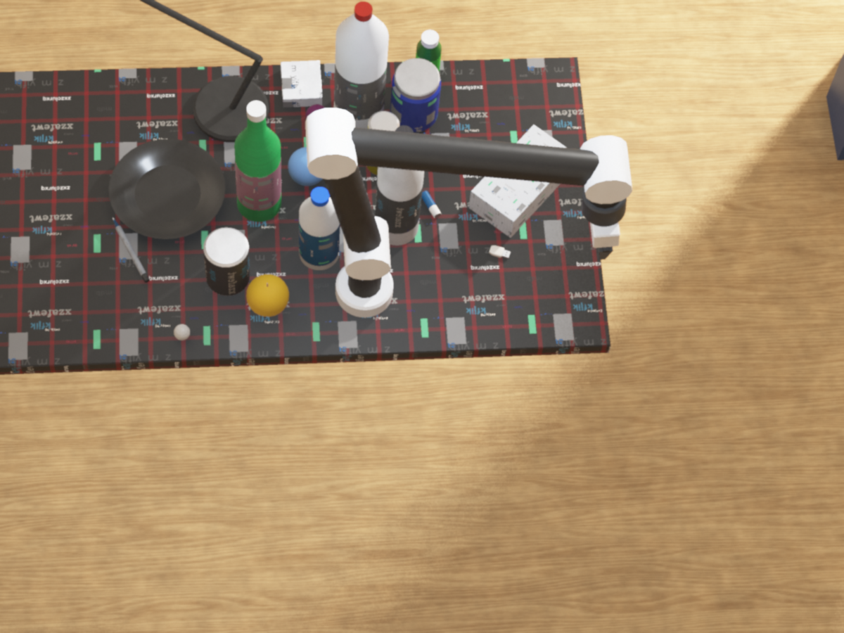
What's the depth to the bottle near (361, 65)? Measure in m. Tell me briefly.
Roughly 3.61 m.
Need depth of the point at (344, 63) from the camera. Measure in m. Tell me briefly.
It's about 3.63 m away.
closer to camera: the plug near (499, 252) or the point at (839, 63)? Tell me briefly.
It looks like the plug near (499, 252) is nearer.
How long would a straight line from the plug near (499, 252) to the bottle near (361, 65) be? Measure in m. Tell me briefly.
I get 0.40 m.
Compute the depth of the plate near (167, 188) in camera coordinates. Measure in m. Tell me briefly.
Roughly 3.73 m.
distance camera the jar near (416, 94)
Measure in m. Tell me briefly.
Roughly 3.70 m from the viewpoint.
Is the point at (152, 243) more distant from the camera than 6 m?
No.
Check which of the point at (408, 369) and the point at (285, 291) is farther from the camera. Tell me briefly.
Looks like the point at (408, 369).
